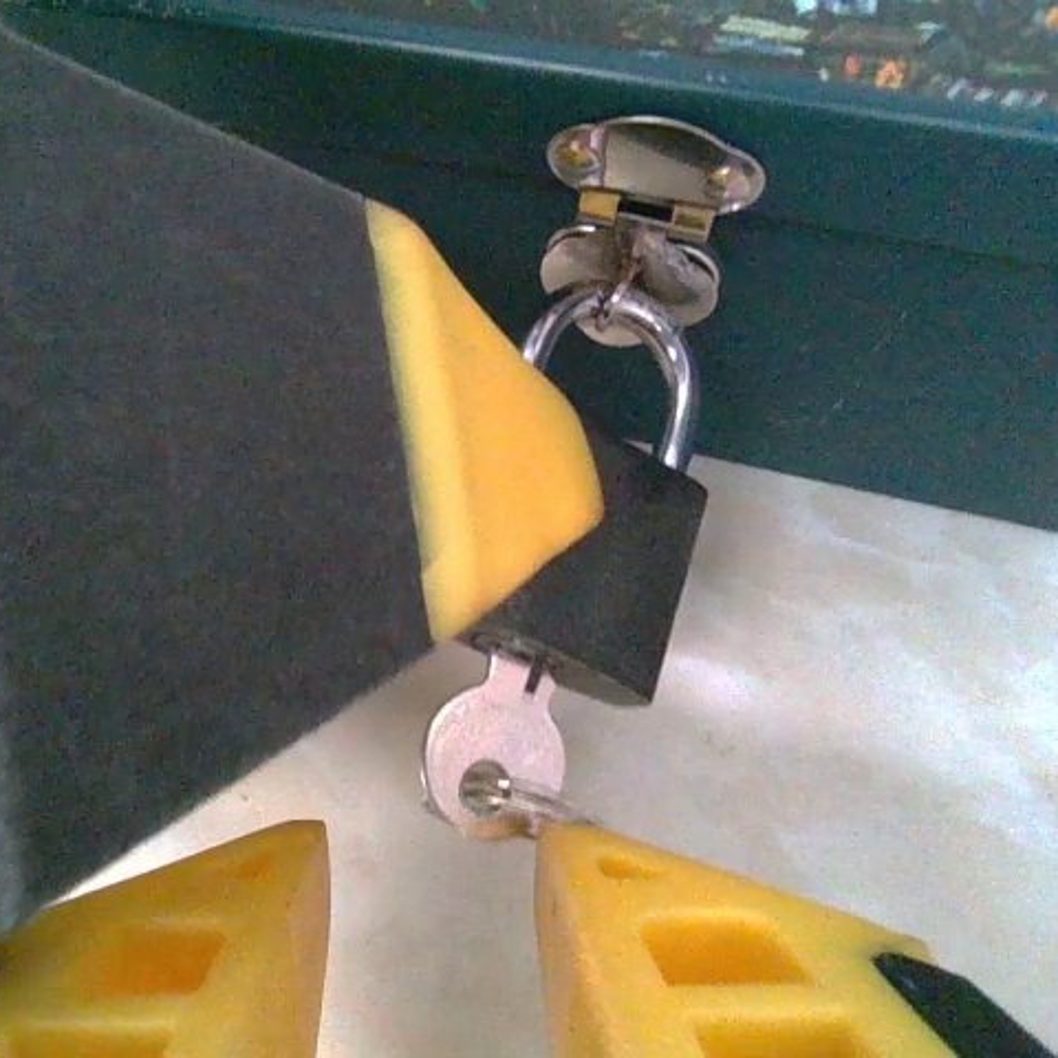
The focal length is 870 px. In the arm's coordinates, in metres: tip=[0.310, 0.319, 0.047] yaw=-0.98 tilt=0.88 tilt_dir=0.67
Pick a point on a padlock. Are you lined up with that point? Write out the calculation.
Padlock: pixel (616, 585)
Spot straight below the gripper: (457, 882)
Gap right in the image ≈ 0.021 m
Gap up in the image ≈ 0.029 m
Image right, in the arm's axes = (cos(yaw), sin(yaw)) = (cos(-0.98), sin(-0.98)) = (0.557, -0.830)
Image up, in the arm's axes = (-sin(yaw), cos(yaw)) = (0.830, 0.557)
Move = gap right × image right + gap up × image up = 0.021 × (0.557, -0.830) + 0.029 × (0.830, 0.557) = (0.036, -0.001) m
Goal = tip + move = (0.310, 0.319) + (0.036, -0.001) = (0.346, 0.318) m
Distance to move = √(0.036² + (-0.001)²) = 0.036 m
Lined up (within 0.02 m)? 0.036 ≥ 0.02, so no
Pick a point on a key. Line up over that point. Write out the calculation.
Key: pixel (494, 761)
Spot straight below the gripper: (457, 882)
Gap right in the image ≈ 0.007 m
Gap up in the image ≈ 0.011 m
Image right, in the arm's axes = (cos(yaw), sin(yaw)) = (cos(-0.98), sin(-0.98)) = (0.557, -0.830)
Image up, in the arm's axes = (-sin(yaw), cos(yaw)) = (0.830, 0.557)
Move = gap right × image right + gap up × image up = 0.007 × (0.557, -0.830) + 0.011 × (0.830, 0.557) = (0.013, 0.000) m
Goal = tip + move = (0.310, 0.319) + (0.013, 0.000) = (0.323, 0.319) m
Distance to move = √(0.013² + 0.000²) = 0.013 m
Already lined up (within 0.02 m)? 0.013 < 0.02, so yes
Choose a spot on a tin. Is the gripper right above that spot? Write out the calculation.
Tin: pixel (913, 331)
Spot straight below the gripper: (457, 882)
Gap right in the image ≈ 0.063 m
Gap up in the image ≈ 0.064 m
Image right, in the arm's axes = (cos(yaw), sin(yaw)) = (cos(-0.98), sin(-0.98)) = (0.557, -0.830)
Image up, in the arm's axes = (-sin(yaw), cos(yaw)) = (0.830, 0.557)
Move = gap right × image right + gap up × image up = 0.063 × (0.557, -0.830) + 0.064 × (0.830, 0.557) = (0.088, -0.017) m
Goal = tip + move = (0.310, 0.319) + (0.088, -0.017) = (0.398, 0.302) m
Distance to move = √(0.088² + (-0.017)²) = 0.090 m
Lined up (within 0.02 m)? 0.090 ≥ 0.02, so no
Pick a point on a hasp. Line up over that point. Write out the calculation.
Hasp: pixel (649, 177)
Spot straight below the gripper: (457, 882)
Gap right in the image ≈ 0.027 m
Gap up in the image ≈ 0.070 m
Image right, in the arm's axes = (cos(yaw), sin(yaw)) = (cos(-0.98), sin(-0.98)) = (0.557, -0.830)
Image up, in the arm's axes = (-sin(yaw), cos(yaw)) = (0.830, 0.557)
Move = gap right × image right + gap up × image up = 0.027 × (0.557, -0.830) + 0.070 × (0.830, 0.557) = (0.073, 0.017) m
Goal = tip + move = (0.310, 0.319) + (0.073, 0.017) = (0.383, 0.336) m
Distance to move = √(0.073² + 0.017²) = 0.075 m
Already lined up (within 0.02 m)? 0.075 ≥ 0.02, so no
